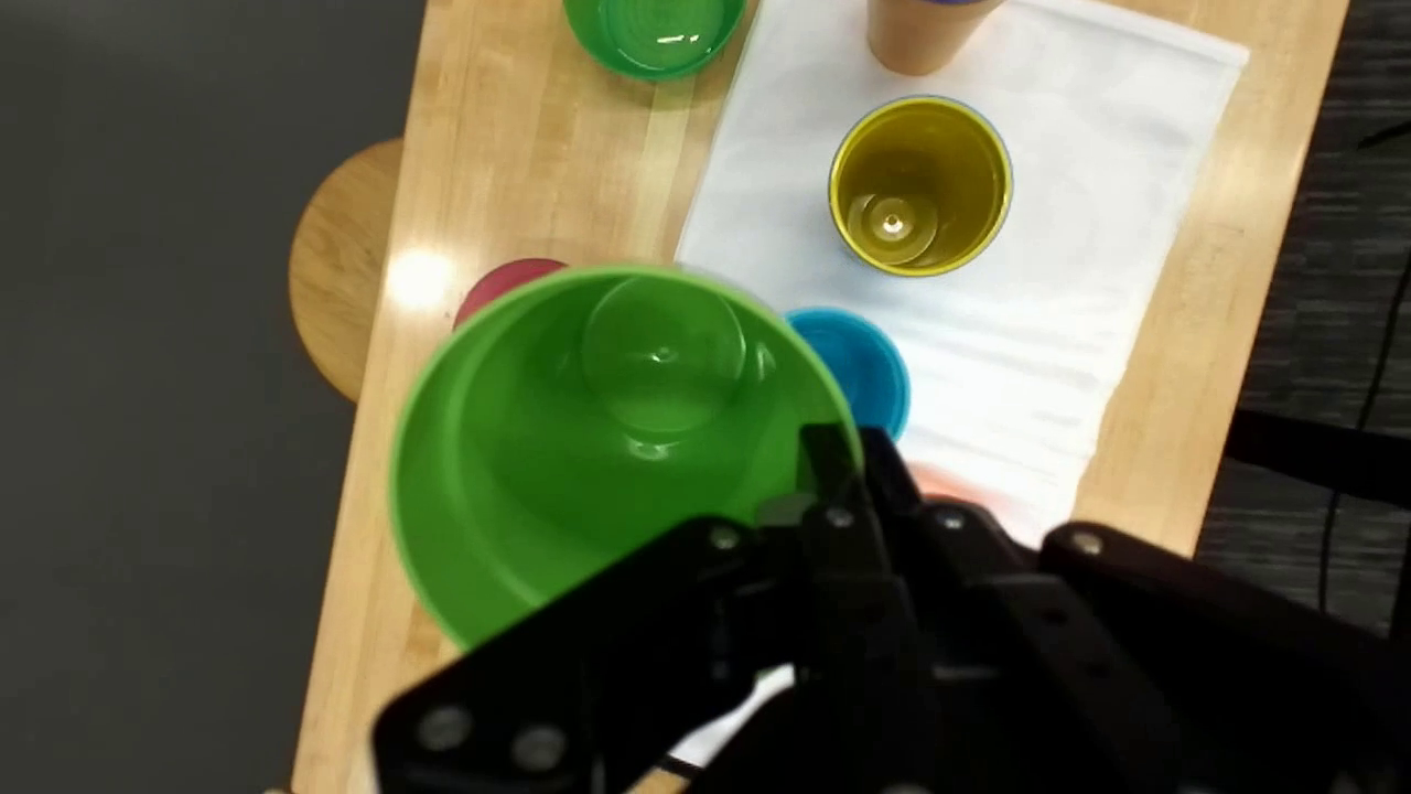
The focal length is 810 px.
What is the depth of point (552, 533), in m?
0.22
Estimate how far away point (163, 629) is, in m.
1.74
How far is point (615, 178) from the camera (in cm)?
57.4
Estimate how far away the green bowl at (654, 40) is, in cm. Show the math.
Actual span ≈ 9.9 cm
Edges: (578, 40), (728, 40)
Span in the image = 728 - 578 = 150 px
Depth = focal length · actual span / span in the image = 810 · 9.9 / 150 = 53.5 cm
